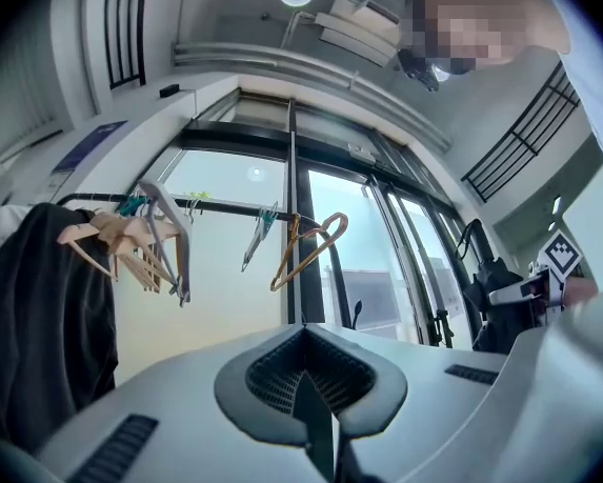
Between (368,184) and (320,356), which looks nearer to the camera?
(320,356)

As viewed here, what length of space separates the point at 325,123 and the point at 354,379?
3114 millimetres

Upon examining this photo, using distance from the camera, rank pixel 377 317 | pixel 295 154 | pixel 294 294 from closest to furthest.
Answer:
pixel 294 294
pixel 377 317
pixel 295 154

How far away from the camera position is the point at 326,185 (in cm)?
111.9

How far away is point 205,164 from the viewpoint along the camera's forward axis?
98.0 centimetres

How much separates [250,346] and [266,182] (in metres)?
1.077

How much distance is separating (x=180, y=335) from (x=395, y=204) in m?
1.653

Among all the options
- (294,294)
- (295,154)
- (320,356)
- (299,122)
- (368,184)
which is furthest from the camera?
(299,122)

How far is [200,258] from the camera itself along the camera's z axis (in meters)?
0.626

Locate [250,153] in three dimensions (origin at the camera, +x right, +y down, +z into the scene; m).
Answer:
(-0.394, -0.696, 1.126)

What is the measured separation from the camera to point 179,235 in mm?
300

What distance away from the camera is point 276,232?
814mm

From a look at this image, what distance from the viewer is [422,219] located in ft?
4.465

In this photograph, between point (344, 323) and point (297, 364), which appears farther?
point (344, 323)

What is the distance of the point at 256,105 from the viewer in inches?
82.22

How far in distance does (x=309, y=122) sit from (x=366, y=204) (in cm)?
195.9

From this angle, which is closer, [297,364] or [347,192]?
[297,364]

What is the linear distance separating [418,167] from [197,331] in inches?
150.33

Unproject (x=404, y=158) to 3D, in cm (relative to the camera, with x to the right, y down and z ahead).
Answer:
(202.2, -165.0, 261.2)

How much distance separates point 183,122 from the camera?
90.2 cm

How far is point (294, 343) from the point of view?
0.087m

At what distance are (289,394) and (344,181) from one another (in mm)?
1341

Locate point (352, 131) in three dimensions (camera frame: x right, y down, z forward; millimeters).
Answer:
(939, -2069, 2560)
